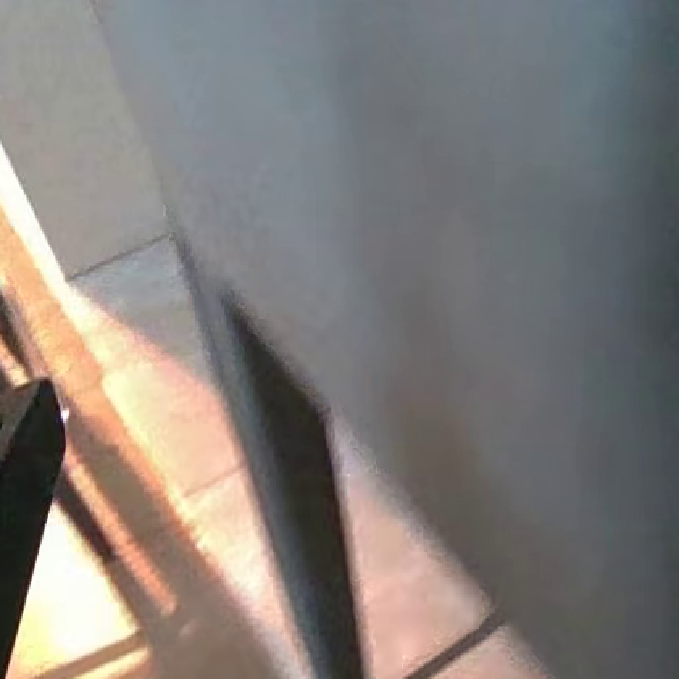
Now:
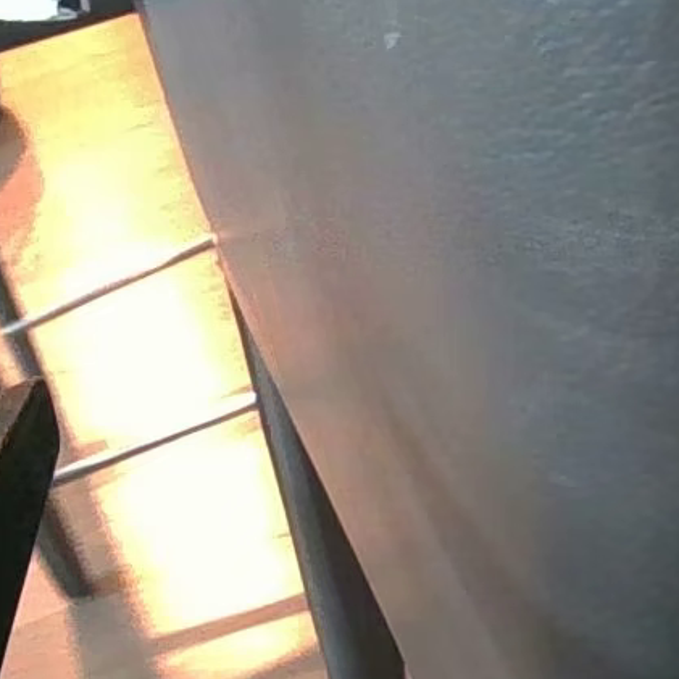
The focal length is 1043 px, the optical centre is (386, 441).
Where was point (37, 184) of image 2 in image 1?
out of view
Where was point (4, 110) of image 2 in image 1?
out of view
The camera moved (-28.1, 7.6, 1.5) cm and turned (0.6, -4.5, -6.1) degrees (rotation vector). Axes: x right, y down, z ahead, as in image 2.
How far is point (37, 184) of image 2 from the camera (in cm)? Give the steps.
Match in image 1: out of view, so can't triangulate
Estimated depth ≈ 165.4 cm
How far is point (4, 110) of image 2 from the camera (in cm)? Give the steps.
Match in image 1: out of view, so can't triangulate
Estimated depth ≈ 189.0 cm
